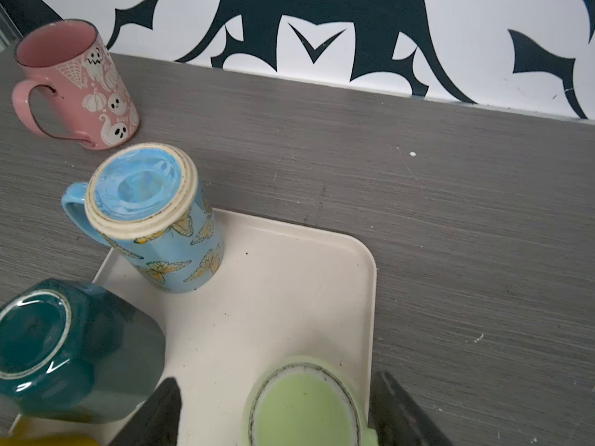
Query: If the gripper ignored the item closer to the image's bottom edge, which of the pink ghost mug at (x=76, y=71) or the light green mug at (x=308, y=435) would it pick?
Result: the pink ghost mug
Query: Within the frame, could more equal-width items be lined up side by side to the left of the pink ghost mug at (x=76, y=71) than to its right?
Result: no
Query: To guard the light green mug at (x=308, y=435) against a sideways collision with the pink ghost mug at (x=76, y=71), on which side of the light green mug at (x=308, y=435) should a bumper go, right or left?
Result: left
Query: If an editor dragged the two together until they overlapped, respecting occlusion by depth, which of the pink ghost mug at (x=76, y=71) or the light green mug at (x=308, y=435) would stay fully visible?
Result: the light green mug
